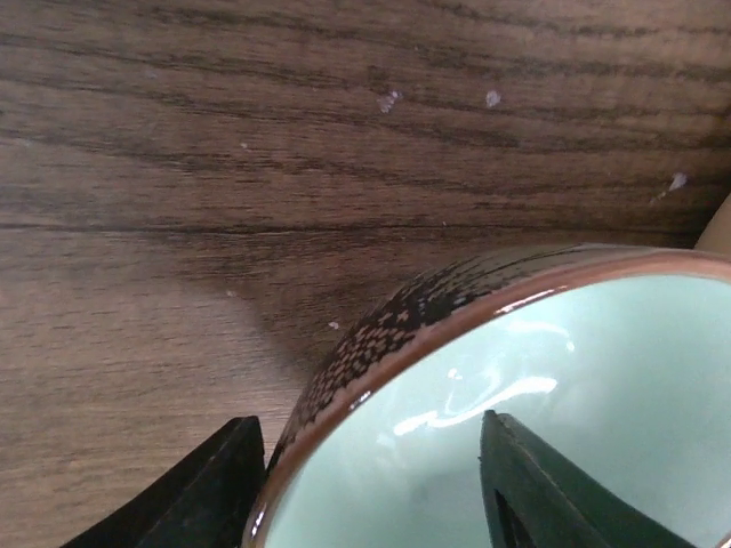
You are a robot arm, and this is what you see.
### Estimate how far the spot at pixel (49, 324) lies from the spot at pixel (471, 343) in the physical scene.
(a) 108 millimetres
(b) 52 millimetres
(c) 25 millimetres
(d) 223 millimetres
(a)

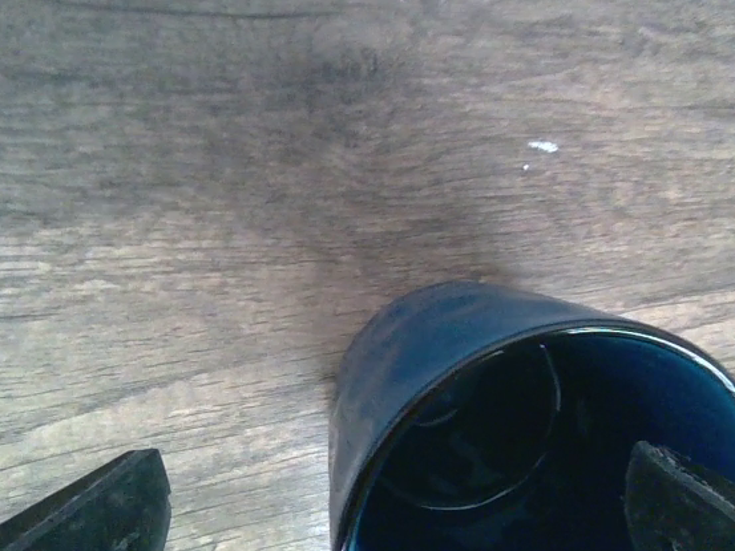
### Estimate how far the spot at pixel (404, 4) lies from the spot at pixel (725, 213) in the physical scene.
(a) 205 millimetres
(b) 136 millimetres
(b)

